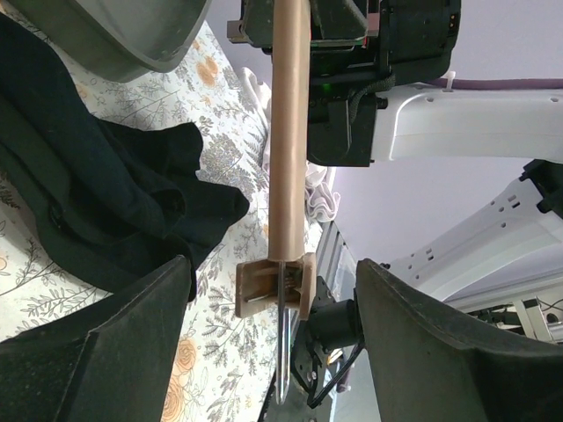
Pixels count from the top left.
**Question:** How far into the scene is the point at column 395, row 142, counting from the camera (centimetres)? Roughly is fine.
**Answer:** 32 cm

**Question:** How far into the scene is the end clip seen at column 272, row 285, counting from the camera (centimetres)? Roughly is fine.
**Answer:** 14 cm

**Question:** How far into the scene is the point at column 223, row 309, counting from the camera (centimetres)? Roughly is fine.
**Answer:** 40 cm

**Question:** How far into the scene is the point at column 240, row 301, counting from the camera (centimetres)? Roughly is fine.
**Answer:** 13 cm

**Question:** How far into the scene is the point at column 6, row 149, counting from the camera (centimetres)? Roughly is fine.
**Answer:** 21 cm

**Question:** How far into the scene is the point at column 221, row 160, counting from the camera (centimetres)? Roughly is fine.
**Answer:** 51 cm

